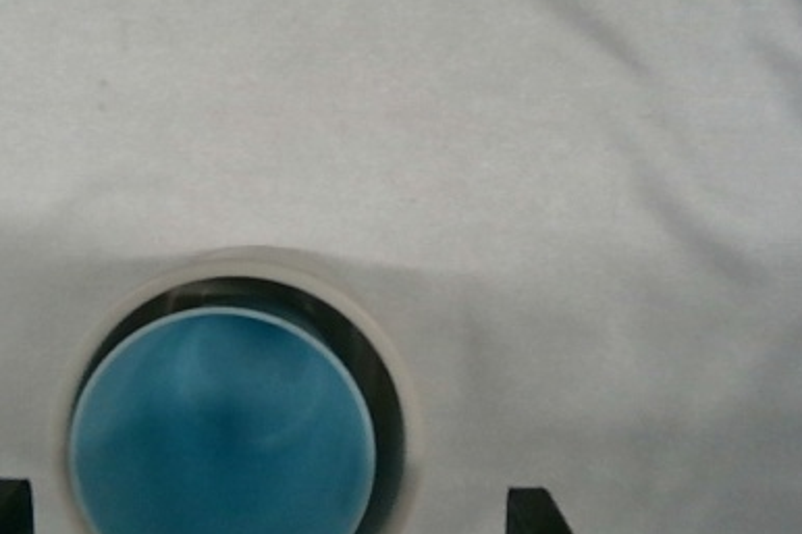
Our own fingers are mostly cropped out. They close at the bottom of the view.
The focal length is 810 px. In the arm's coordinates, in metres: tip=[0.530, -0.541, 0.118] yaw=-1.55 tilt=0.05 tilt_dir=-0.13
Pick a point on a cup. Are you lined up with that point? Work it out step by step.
Cup: pixel (225, 530)
Spot straight below the gripper: (288, 401)
Gap right in the image ~ -0.014 m
Gap up in the image ~ -0.020 m
Image right, in the arm's axes = (cos(yaw), sin(yaw)) = (cos(-1.55), sin(-1.55)) = (0.021, -1.000)
Image up, in the arm's axes = (-sin(yaw), cos(yaw)) = (1.000, 0.021)
Move = gap right * image right + gap up * image up = -0.014 * (0.021, -1.000) + (-0.020) * (1.000, 0.021) = (-0.020, 0.014) m
Goal = tip + move = (0.530, -0.541) + (-0.020, 0.014) = (0.510, -0.527) m
Length of the move = sqrt((-0.020)**2 + 0.014**2) = 0.024 m
Lined up (within 0.02 m)? 0.024 >= 0.02, so no
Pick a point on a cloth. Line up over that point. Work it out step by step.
Cloth: pixel (562, 21)
Spot straight below the gripper: (288, 401)
Gap right in the image ~ 0.097 m
Gap up in the image ~ 0.125 m
Image right, in the arm's axes = (cos(yaw), sin(yaw)) = (cos(-1.55), sin(-1.55)) = (0.021, -1.000)
Image up, in the arm's axes = (-sin(yaw), cos(yaw)) = (1.000, 0.021)
Move = gap right * image right + gap up * image up = 0.097 * (0.021, -1.000) + 0.125 * (1.000, 0.021) = (0.127, -0.094) m
Goal = tip + move = (0.530, -0.541) + (0.127, -0.094) = (0.657, -0.635) m
Length of the move = sqrt(0.127**2 + (-0.094)**2) = 0.158 m
Lined up before moving (within 0.02 m)? 0.158 >= 0.02, so no
